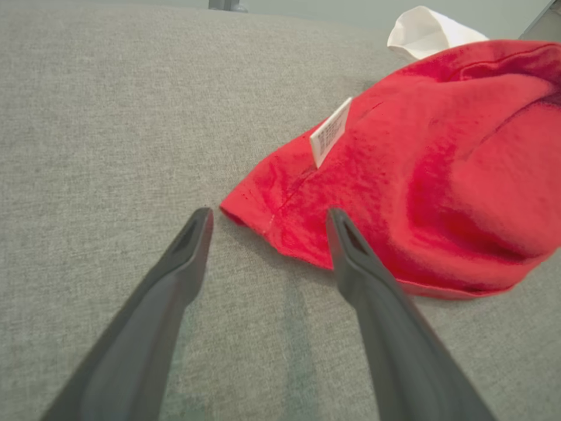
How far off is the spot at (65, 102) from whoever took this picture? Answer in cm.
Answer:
About 15.5 cm from the camera.
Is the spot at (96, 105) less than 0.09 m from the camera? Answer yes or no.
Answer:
no
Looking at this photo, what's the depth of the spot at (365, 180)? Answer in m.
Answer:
Its depth is about 0.140 m.
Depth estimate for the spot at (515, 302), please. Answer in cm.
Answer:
The camera is 17.9 cm from the spot at (515, 302).
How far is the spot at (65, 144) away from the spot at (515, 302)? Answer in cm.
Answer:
It comes to 27.4 cm.
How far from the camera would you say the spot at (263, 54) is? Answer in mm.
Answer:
Estimated at 244 mm.
